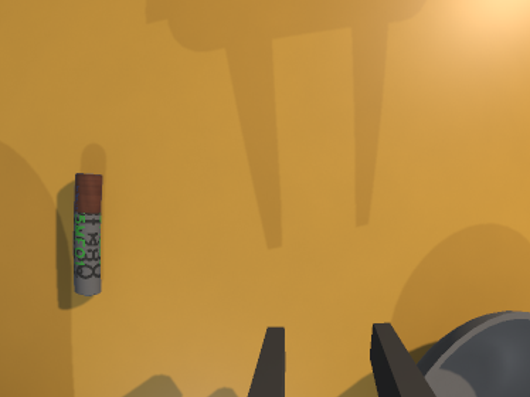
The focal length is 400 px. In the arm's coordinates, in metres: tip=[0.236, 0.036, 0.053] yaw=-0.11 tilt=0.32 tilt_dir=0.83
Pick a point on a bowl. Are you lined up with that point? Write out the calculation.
Bowl: pixel (498, 382)
Spot straight below the gripper: (304, 310)
Offset right in the picture: about 0.099 m
Offset up in the picture: about -0.052 m
Picture right, in the arm's axes = (cos(yaw), sin(yaw)) = (cos(-0.11), sin(-0.11)) = (0.994, -0.110)
Picture up, in the arm's axes = (-sin(yaw), cos(yaw)) = (0.110, 0.994)
Move = offset right * picture right + offset up * picture up = 0.099 * (0.994, -0.110) + (-0.052) * (0.110, 0.994) = (0.093, -0.063) m
Goal = tip + move = (0.236, 0.036) + (0.093, -0.063) = (0.329, -0.027) m
Length of the move = sqrt(0.093^2 + (-0.063)^2) = 0.112 m
Lined up (within 0.02 m)? 0.112 >= 0.02, so no
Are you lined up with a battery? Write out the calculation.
Battery: pixel (87, 233)
Spot straight below the gripper: (304, 310)
Offset right in the picture: about -0.080 m
Offset up in the picture: about 0.032 m
Picture right, in the arm's axes = (cos(yaw), sin(yaw)) = (cos(-0.11), sin(-0.11)) = (0.994, -0.110)
Picture up, in the arm's axes = (-sin(yaw), cos(yaw)) = (0.110, 0.994)
Move = offset right * picture right + offset up * picture up = -0.080 * (0.994, -0.110) + 0.032 * (0.110, 0.994) = (-0.076, 0.041) m
Goal = tip + move = (0.236, 0.036) + (-0.076, 0.041) = (0.160, 0.077) m
Length of the move = sqrt((-0.076)^2 + 0.041^2) = 0.086 m
Lined up (within 0.02 m)? 0.086 >= 0.02, so no
